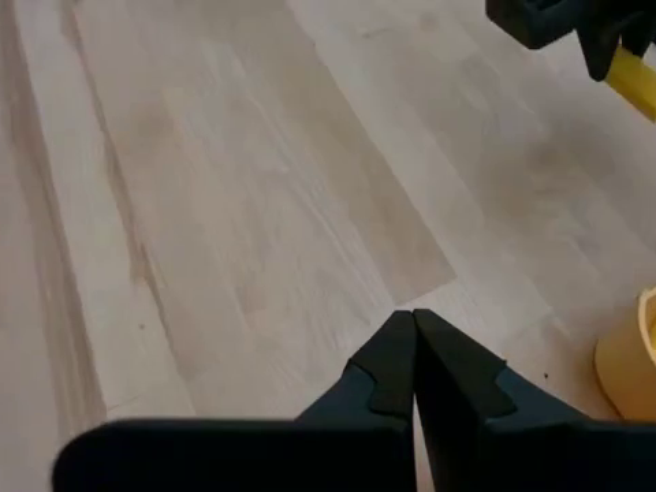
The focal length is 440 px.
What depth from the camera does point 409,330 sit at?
0.09m

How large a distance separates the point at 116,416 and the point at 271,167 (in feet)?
0.63

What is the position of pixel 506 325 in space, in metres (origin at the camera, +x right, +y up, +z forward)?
(0.117, -0.052, 0.278)

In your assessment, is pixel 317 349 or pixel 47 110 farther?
pixel 47 110

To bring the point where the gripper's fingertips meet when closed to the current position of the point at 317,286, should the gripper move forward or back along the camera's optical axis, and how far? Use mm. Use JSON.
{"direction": "forward", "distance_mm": 191}

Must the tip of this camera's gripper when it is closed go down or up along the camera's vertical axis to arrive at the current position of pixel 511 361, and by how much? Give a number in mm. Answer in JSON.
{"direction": "down", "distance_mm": 54}

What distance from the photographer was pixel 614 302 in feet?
0.92

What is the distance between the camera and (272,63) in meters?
0.40

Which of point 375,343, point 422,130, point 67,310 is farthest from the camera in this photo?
point 422,130

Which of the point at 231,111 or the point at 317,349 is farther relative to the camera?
the point at 231,111

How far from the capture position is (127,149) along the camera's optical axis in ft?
1.17

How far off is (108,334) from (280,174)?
158mm

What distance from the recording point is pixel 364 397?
6.2 centimetres

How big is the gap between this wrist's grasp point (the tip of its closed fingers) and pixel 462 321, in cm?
18.9

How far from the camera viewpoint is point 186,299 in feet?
0.98

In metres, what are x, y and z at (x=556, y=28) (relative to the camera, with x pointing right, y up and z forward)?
(0.131, 0.125, 0.241)

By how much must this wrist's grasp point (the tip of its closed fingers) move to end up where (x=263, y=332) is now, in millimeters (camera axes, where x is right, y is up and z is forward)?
(-62, -36, 179)

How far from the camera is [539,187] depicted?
32.5 centimetres

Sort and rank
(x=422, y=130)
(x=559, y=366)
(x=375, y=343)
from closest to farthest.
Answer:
(x=375, y=343) → (x=559, y=366) → (x=422, y=130)

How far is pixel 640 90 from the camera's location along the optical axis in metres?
0.29

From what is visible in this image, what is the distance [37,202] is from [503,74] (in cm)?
38.6

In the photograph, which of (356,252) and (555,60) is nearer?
(356,252)

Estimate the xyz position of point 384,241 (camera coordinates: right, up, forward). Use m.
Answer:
(0.041, 0.003, 0.311)

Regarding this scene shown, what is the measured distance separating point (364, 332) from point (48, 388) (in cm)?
19.1

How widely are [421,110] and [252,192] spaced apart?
0.510ft

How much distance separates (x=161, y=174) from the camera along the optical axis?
0.35 metres

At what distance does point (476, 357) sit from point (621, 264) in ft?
0.93
